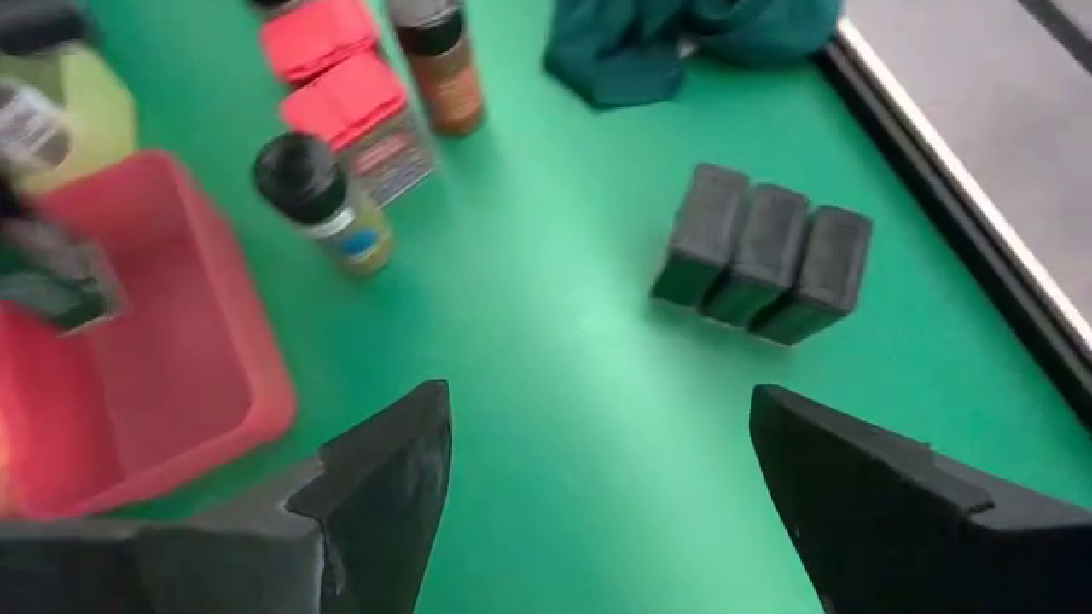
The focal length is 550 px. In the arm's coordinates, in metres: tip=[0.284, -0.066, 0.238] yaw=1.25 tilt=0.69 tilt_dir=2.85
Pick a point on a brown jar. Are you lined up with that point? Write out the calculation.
Brown jar: pixel (441, 69)
Spot straight below the gripper: (582, 471)
Offset right in the image ~ -0.084 m
Offset up in the image ~ 0.231 m
Image right, in the arm's axes = (cos(yaw), sin(yaw)) = (cos(1.25), sin(1.25)) = (0.315, 0.949)
Image up, in the arm's axes = (-sin(yaw), cos(yaw)) = (-0.949, 0.315)
Move = offset right * image right + offset up * image up = -0.084 * (0.315, 0.949) + 0.231 * (-0.949, 0.315) = (-0.246, -0.007) m
New position = tip + move = (0.284, -0.066) + (-0.246, -0.007) = (0.038, -0.073) m
Distance to move = sqrt((-0.246)**2 + (-0.007)**2) = 0.246 m
Lined up (within 0.02 m)? 0.246 >= 0.02, so no
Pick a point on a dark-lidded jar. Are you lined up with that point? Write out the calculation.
Dark-lidded jar: pixel (321, 202)
Spot straight below the gripper: (582, 471)
Offset right in the image ~ -0.134 m
Offset up in the image ~ 0.126 m
Image right, in the arm's axes = (cos(yaw), sin(yaw)) = (cos(1.25), sin(1.25)) = (0.315, 0.949)
Image up, in the arm's axes = (-sin(yaw), cos(yaw)) = (-0.949, 0.315)
Move = offset right * image right + offset up * image up = -0.134 * (0.315, 0.949) + 0.126 * (-0.949, 0.315) = (-0.162, -0.087) m
New position = tip + move = (0.284, -0.066) + (-0.162, -0.087) = (0.122, -0.153) m
Distance to move = sqrt((-0.162)**2 + (-0.087)**2) = 0.184 m
Lined up (within 0.02 m)? 0.184 >= 0.02, so no
